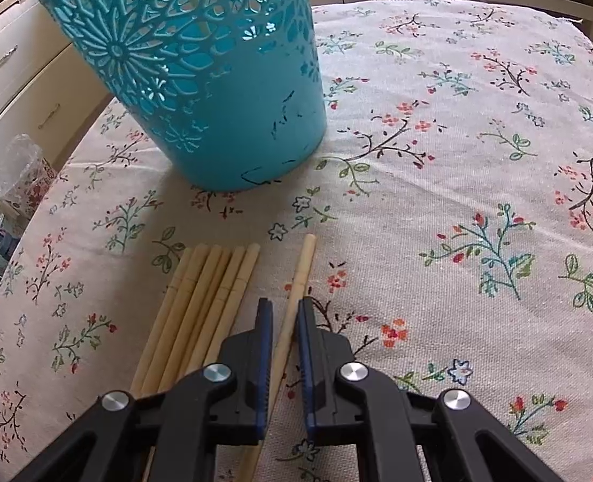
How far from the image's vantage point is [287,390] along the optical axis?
4.52 inches

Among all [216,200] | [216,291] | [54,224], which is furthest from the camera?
[54,224]

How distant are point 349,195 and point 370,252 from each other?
33 millimetres

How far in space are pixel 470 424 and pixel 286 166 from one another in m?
0.147

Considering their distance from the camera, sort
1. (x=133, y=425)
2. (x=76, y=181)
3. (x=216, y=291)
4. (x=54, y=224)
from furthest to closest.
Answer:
1. (x=76, y=181)
2. (x=54, y=224)
3. (x=216, y=291)
4. (x=133, y=425)

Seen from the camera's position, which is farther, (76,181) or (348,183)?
(76,181)

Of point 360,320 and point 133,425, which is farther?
point 360,320

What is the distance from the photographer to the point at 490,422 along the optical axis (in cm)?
5.9

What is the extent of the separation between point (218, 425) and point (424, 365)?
76mm

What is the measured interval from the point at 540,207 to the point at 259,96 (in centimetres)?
14.1

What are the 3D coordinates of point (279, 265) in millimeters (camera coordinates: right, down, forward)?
(-7, 11, 146)

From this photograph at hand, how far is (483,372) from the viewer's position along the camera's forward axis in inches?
3.90

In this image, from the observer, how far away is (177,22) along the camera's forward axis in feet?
0.297

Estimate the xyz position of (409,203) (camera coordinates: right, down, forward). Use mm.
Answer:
(53, -17, 147)

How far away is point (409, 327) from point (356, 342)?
0.069 ft

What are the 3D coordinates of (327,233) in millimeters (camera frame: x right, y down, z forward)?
(14, -3, 148)

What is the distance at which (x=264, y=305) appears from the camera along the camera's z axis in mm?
122

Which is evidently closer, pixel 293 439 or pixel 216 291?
pixel 293 439

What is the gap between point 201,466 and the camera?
5.2cm

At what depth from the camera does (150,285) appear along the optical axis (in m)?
0.156

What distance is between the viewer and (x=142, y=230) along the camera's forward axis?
0.587 feet

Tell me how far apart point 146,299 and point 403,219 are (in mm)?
130

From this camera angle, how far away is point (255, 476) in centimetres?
9.8
